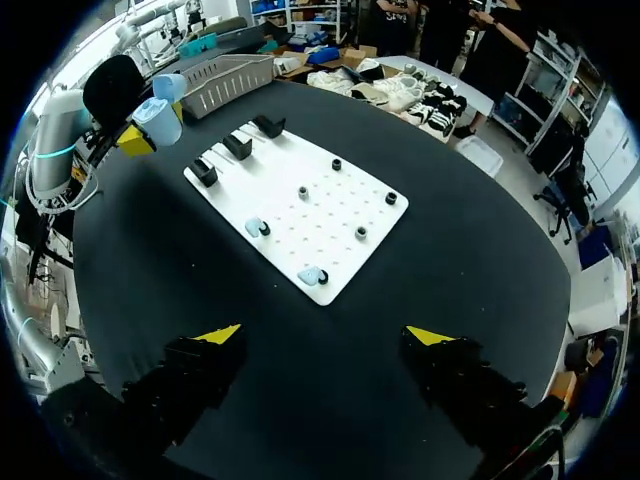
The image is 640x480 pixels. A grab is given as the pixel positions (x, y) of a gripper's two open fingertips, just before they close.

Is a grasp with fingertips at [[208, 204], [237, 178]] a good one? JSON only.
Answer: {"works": false, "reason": "misses"}

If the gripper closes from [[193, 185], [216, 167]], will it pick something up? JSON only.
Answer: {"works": true}

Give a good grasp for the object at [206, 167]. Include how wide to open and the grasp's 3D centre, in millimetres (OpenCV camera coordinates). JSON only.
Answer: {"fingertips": [[194, 187], [217, 167]], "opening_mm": 43, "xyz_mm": [-165, -103, 248]}

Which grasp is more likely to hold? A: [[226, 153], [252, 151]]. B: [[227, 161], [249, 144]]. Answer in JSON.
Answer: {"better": "B", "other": "too_narrow"}

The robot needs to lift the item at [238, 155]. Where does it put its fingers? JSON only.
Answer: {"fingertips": [[233, 168], [260, 145]]}

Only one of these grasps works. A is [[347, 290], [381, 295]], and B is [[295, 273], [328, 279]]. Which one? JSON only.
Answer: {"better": "B", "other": "misses"}

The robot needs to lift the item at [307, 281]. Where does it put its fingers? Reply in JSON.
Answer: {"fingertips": [[304, 265], [322, 299]]}

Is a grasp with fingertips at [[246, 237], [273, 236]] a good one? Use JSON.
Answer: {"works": true}

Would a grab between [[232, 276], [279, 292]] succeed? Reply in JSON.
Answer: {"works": false, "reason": "misses"}

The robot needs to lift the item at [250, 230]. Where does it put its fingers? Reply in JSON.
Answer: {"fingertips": [[245, 236], [274, 237]]}

